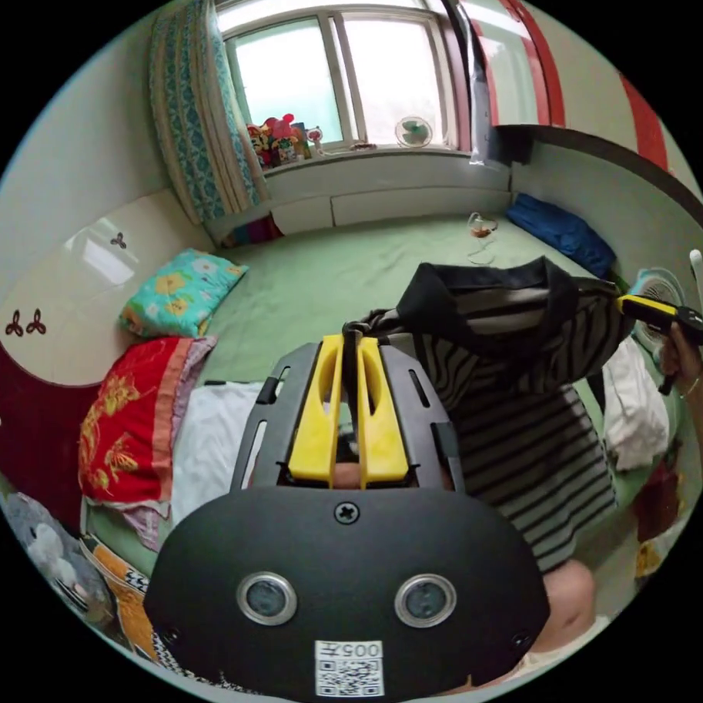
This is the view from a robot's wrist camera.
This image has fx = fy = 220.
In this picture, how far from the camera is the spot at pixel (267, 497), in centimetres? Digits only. 4.9
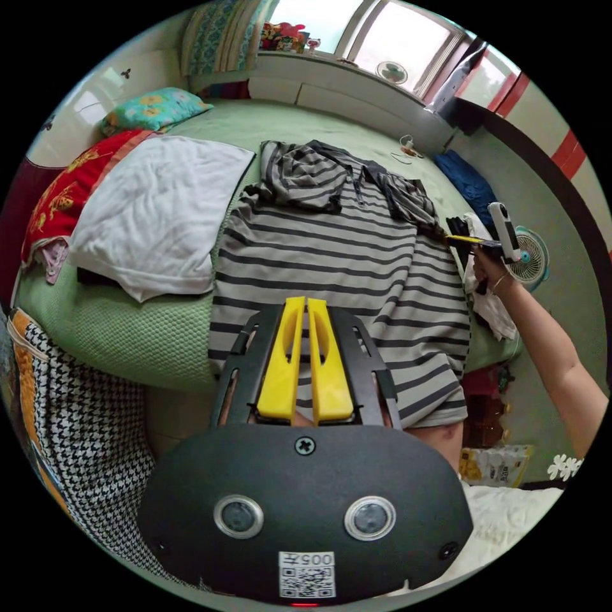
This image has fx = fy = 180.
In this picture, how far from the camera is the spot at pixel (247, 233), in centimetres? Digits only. 31.2
